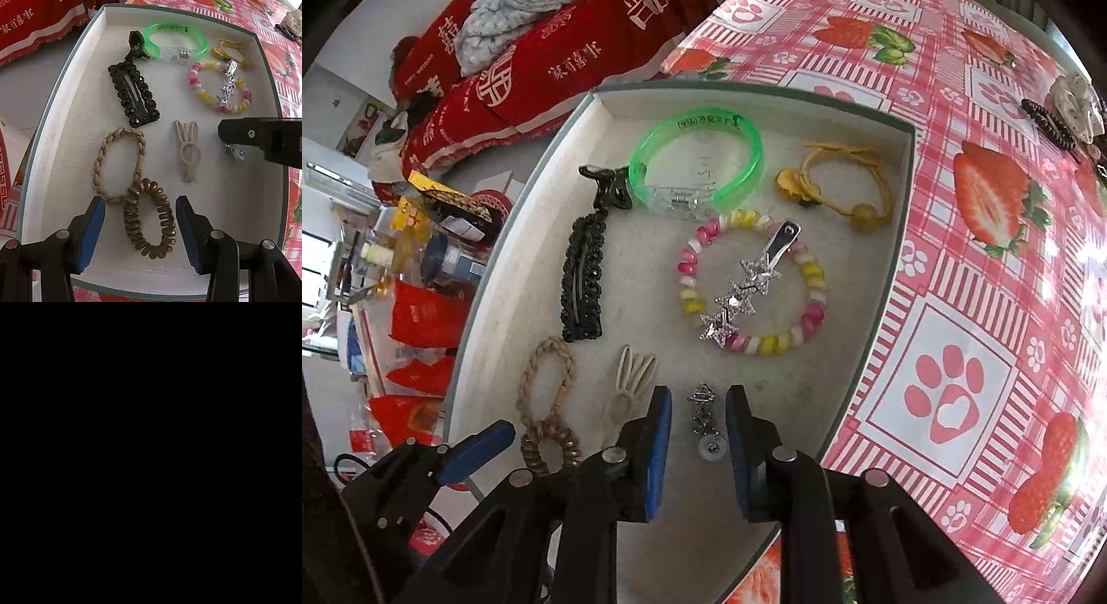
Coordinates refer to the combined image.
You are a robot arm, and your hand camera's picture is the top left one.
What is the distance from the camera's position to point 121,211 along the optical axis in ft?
0.444

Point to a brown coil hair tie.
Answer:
[150, 220]

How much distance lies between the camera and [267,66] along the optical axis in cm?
15.7

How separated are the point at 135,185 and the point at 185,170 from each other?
0.044m

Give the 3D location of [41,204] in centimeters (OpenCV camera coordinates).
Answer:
(-9.4, 4.7, 12.8)

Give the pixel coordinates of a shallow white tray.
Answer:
(69, 118)

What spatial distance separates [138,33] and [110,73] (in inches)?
1.98

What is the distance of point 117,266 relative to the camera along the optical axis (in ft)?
0.401

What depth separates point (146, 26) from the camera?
0.647 feet

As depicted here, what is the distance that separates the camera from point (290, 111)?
0.183 meters

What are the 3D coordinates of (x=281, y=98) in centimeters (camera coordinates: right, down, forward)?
(17.9, -7.2, 18.8)

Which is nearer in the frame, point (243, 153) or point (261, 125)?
point (261, 125)

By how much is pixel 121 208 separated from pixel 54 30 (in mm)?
1003

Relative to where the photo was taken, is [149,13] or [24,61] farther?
[24,61]

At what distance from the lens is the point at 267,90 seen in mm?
159

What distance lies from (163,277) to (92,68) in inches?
8.52

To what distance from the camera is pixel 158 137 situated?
0.154m

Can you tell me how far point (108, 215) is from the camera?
13.4cm

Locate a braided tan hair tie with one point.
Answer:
[119, 163]
